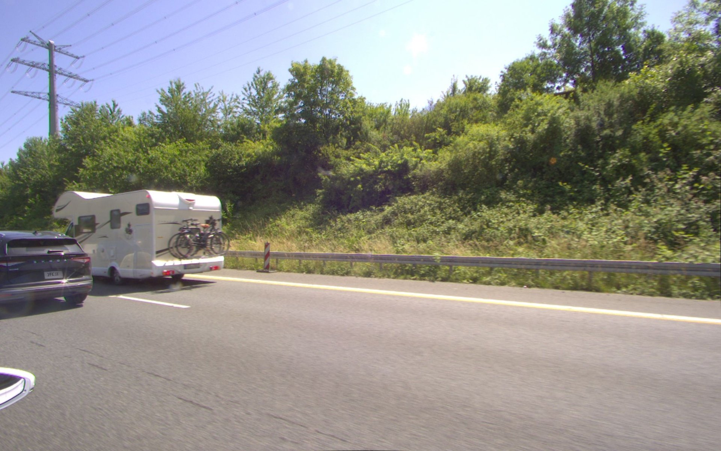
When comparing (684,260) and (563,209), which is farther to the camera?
(563,209)

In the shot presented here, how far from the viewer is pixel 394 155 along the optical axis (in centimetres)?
2217

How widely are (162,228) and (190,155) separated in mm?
18990

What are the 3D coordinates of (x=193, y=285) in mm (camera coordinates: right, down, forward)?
(-5038, 1543, 11120)

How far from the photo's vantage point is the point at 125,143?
98.1 feet

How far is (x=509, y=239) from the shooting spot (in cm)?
1376

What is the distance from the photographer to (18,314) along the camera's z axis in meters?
7.09

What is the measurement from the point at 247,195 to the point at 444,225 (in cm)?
1796

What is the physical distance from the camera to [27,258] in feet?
22.6

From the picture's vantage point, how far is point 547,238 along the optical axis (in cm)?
1268

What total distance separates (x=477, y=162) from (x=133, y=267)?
14.5 m

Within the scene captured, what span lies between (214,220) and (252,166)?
658 inches

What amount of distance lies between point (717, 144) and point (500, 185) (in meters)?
7.47

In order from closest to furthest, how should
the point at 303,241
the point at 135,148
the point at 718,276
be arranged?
the point at 718,276, the point at 303,241, the point at 135,148

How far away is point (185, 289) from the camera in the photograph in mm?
10429

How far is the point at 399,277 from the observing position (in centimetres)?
1288

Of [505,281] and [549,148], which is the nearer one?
[505,281]

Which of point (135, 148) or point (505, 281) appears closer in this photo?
point (505, 281)

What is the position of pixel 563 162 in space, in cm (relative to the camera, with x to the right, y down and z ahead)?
(854, -281, 1555)

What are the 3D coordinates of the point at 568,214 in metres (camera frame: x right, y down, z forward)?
(7.81, -0.64, 13.86)

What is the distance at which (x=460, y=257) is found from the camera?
1210 cm

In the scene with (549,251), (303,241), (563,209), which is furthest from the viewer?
(303,241)

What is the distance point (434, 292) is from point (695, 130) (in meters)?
11.5
